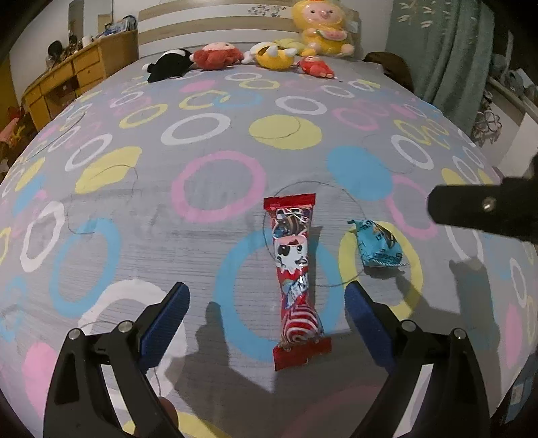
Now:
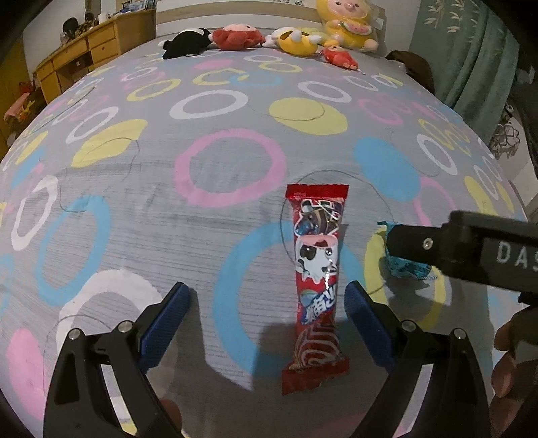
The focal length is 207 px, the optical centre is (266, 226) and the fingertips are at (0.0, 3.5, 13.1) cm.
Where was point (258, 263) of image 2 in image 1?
[247, 264]
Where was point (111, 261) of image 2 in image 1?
[124, 273]
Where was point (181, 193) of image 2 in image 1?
[179, 212]
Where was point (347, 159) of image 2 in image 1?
[321, 169]
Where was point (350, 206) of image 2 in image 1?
[324, 210]
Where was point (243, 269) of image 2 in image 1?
[235, 270]
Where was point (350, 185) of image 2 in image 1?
[319, 193]
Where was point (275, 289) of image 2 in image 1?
[263, 283]
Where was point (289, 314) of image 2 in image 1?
[276, 303]
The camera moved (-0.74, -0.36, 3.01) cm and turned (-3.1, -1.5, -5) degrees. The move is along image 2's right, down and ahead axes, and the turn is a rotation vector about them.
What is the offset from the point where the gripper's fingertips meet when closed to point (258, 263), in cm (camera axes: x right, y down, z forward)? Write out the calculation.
Match in image 1: (247, 264)
Lens distortion: small
With the camera's turn undone = (247, 264) rotated by (3.1, 1.5, 5) degrees = (250, 251)
Disparity in y = 251 - 263 = -12 px
Pixels from centre = 251 - 226 = 25 px
Depth = (focal length * move down - pixels from centre * move ahead) / disparity = (207 * (-0.36) - 25 * 3.01) / (-12) = (-74.52 - 75.25) / (-12) = -149.77 / (-12) = 12.5 cm
Right of the camera = (x - centre x) * depth / focal length = (258 - 266) * 12.5 / 207 = -0.5 cm
Down from the camera = (y - centre y) * depth / focal length = (263 - 226) * 12.5 / 207 = 2.2 cm
Offset = (right, down, depth) - fingertips = (-0.5, 2.2, 12.5) - (0.0, 3.5, 13.1) = (-0.5, -1.3, -0.6) cm
Between the fingers? maybe
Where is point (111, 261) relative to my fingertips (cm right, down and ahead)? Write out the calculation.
Match in image 1: (124, 273)
Lens distortion: too large to triangulate
Depth by eye ≈ 11.6 cm
Right of the camera ≈ -11.1 cm
Down from the camera ≈ 2.5 cm
Offset = (right, down, depth) - fingertips = (-11.1, 2.5, 11.6) - (0.0, 3.5, 13.1) = (-11.1, -1.0, -1.5) cm
Between the fingers? no
